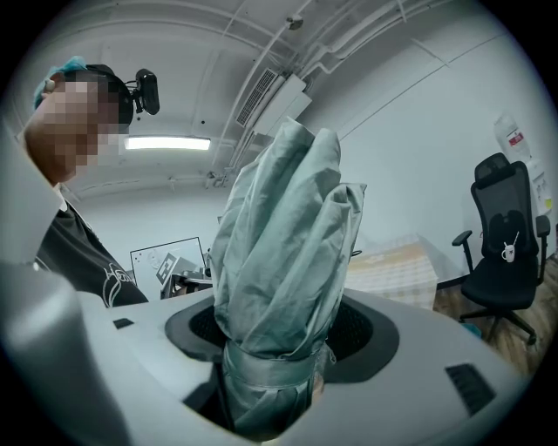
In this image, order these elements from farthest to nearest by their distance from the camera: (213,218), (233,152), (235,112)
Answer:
(213,218) > (233,152) > (235,112)

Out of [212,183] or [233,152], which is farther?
[212,183]

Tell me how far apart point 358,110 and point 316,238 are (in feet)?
6.620

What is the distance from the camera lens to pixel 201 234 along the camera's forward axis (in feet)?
8.338

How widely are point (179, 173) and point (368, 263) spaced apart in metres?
3.386

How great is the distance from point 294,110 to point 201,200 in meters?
2.586

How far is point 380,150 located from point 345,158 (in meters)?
0.440

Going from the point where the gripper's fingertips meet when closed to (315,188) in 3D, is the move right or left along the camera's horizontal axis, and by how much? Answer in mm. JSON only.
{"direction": "right", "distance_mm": 29}

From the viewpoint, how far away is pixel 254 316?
0.066m

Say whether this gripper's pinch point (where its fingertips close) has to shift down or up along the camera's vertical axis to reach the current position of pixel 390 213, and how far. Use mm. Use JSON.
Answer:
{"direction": "up", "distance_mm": 144}

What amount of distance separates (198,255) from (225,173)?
74.54 inches

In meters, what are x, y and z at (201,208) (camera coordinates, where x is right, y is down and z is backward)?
(-1.739, -0.303, -2.702)

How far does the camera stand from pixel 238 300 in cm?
6.7

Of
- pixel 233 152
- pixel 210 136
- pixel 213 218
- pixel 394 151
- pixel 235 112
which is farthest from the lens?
pixel 213 218

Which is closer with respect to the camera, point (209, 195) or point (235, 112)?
point (235, 112)

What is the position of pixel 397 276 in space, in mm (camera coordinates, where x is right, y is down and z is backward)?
(620, 287, -526)

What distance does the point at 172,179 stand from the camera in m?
2.101

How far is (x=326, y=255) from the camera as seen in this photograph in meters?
0.072

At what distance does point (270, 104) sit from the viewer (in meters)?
1.392

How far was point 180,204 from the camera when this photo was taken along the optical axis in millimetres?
2456

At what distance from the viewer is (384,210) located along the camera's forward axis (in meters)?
1.246

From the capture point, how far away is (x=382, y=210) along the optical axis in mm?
1268

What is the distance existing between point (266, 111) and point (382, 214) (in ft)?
6.472

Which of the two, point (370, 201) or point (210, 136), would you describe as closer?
point (370, 201)

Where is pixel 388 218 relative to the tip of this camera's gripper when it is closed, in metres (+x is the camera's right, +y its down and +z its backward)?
(1.225, -0.097, -1.119)

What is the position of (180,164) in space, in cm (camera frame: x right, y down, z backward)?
(-200.3, -117.1, -216.4)

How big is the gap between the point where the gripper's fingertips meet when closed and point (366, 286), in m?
0.762
